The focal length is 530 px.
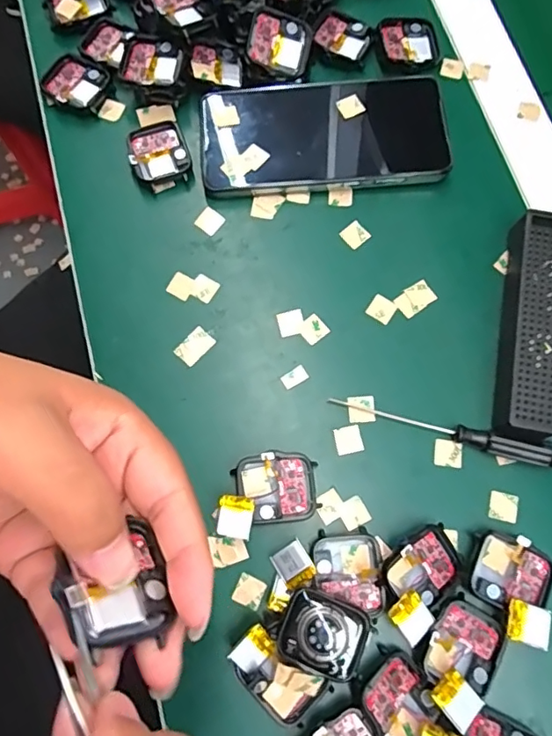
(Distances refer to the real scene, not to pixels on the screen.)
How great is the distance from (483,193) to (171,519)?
299 millimetres

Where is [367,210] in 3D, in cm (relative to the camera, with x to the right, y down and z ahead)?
(6.1, -10.4, 35.3)

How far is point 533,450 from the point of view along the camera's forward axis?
0.298 metres

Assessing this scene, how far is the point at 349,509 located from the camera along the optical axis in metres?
0.300

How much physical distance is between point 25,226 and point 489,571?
113.8 centimetres

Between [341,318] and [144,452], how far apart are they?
0.577 feet

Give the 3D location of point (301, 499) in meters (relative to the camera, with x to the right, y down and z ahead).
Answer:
(0.014, 0.074, 0.294)

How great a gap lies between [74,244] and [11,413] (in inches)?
8.19

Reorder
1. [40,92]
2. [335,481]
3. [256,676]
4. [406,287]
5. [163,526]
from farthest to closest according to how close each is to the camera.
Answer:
[40,92], [406,287], [335,481], [256,676], [163,526]

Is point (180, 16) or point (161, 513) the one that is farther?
point (180, 16)

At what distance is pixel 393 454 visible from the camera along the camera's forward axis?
31.0cm

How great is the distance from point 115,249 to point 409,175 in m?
0.198

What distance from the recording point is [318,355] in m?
0.326

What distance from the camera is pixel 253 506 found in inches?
11.38

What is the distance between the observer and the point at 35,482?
155 mm

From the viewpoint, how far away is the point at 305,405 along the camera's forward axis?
317mm

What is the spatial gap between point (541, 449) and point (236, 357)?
18.3cm

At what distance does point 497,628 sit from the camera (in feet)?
0.917

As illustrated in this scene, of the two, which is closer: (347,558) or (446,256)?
(347,558)

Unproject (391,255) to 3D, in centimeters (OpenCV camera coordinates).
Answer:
(7.5, -7.3, 34.5)

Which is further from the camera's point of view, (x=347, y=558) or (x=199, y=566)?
(x=347, y=558)

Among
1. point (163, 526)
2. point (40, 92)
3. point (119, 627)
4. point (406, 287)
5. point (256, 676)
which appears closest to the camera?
point (119, 627)

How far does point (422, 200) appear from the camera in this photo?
14.06 inches
